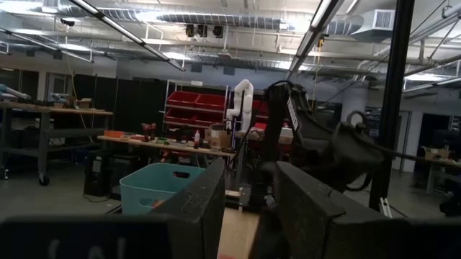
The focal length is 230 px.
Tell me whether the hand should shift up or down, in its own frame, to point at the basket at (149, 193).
down
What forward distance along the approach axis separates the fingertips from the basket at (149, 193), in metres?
0.326 m
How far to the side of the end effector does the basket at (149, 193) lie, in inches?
7.4 in left
